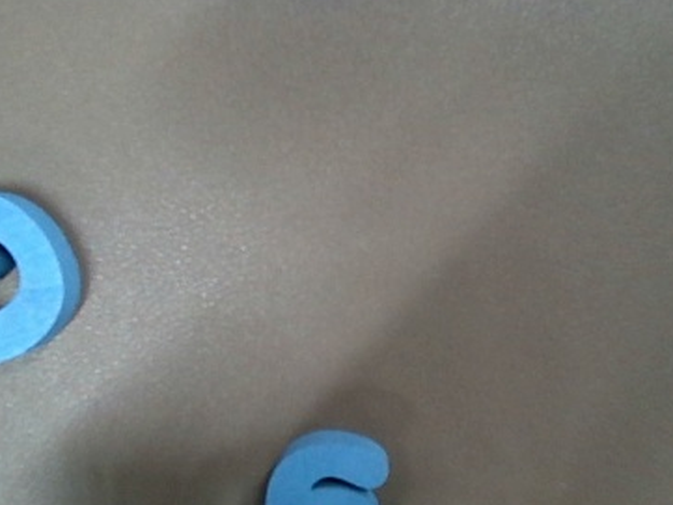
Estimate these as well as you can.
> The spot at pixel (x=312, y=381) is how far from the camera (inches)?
It's roughly 5.7 in from the lens.
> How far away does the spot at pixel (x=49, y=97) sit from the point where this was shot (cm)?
Maybe 14.1 cm.
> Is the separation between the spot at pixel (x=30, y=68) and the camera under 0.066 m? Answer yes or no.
No
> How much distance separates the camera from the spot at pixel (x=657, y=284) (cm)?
14.0 cm from the camera.
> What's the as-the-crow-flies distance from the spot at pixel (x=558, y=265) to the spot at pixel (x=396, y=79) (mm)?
roughly 48 mm
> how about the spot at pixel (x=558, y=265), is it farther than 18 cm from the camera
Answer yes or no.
No
